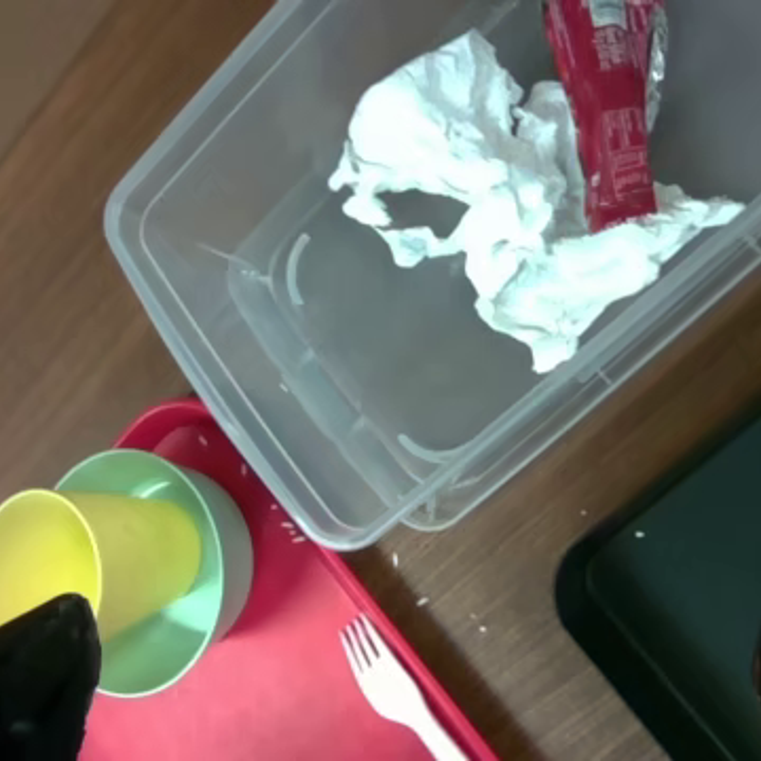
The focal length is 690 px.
What forward distance along the gripper's axis separates the fingertips from the black tray at 669,592?
~159 mm
The gripper must shift which way to line up with the black tray at 669,592, left or right?
Right
Q: how far are the fingertips from the red wrapper at 597,30?
~287 mm
How far forward of the tool tip is the white tissue at 447,138, along the tool axis?
~229 mm
